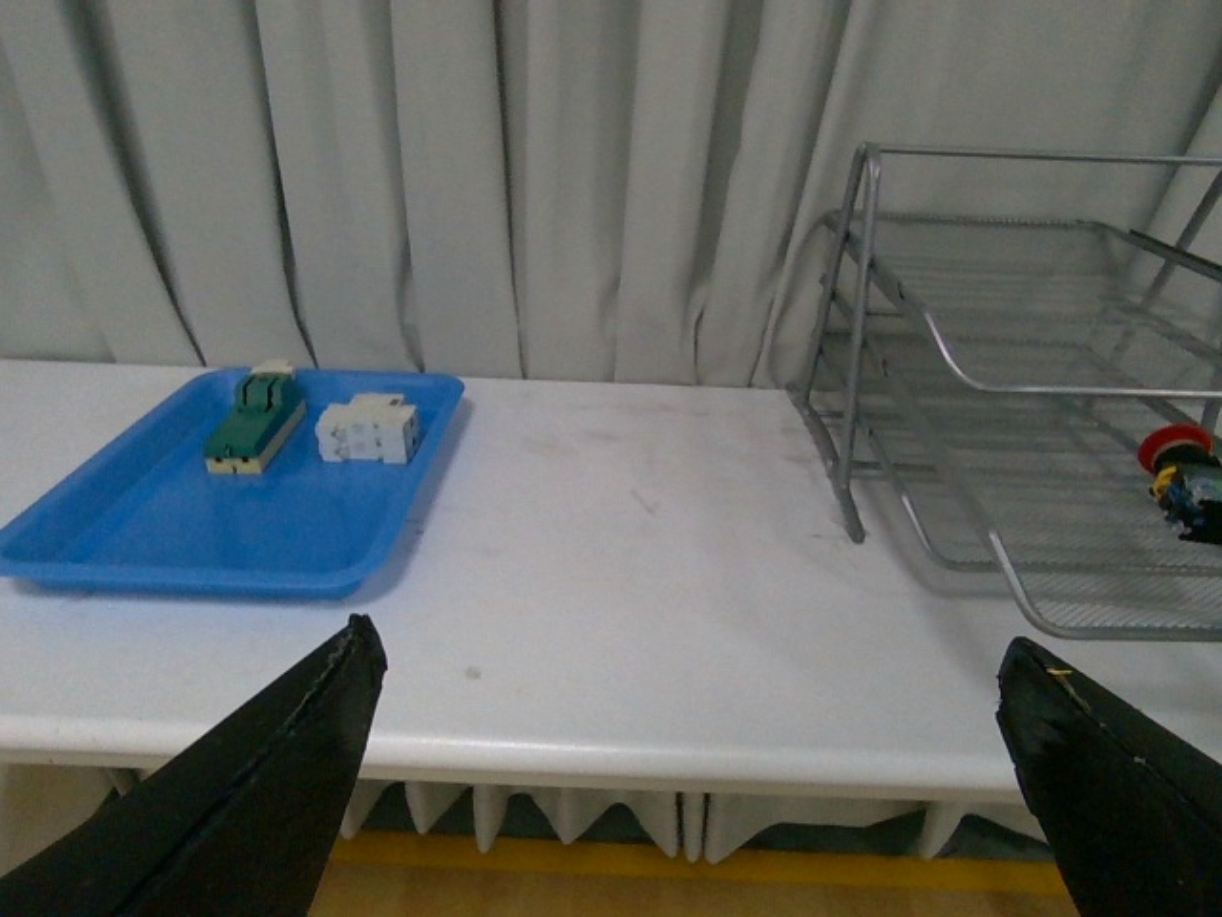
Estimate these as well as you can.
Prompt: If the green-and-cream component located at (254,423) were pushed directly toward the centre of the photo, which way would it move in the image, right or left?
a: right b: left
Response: a

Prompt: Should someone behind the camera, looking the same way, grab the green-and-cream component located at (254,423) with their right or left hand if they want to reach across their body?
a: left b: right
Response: b

